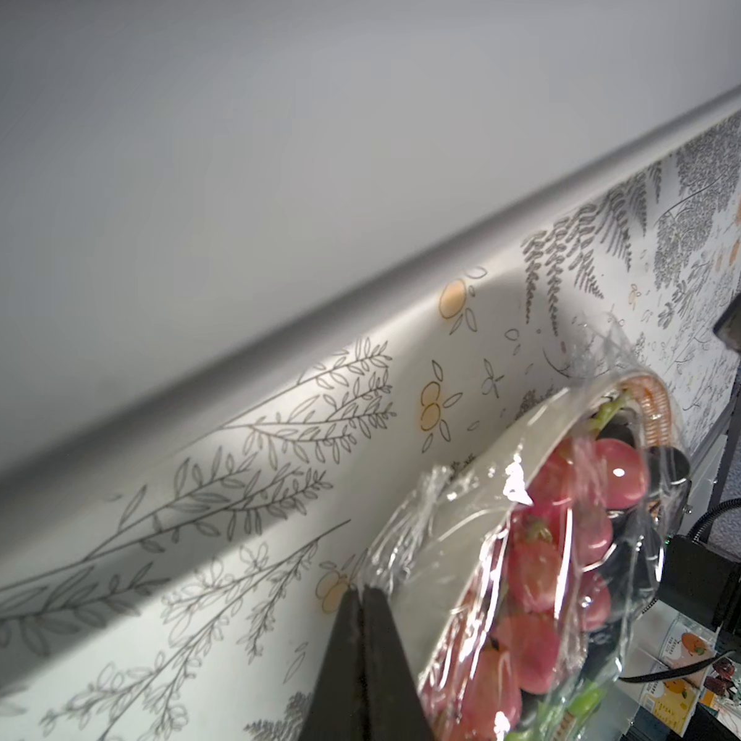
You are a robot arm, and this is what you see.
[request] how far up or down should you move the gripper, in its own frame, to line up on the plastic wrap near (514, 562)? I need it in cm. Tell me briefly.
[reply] Shift 2.4 centimeters down.
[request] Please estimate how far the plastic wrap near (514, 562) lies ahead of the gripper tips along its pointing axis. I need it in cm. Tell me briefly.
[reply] I'd say 3.0 centimeters.
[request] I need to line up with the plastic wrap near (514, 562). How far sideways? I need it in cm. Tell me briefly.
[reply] For the plastic wrap near (514, 562): 5.0 centimeters right.
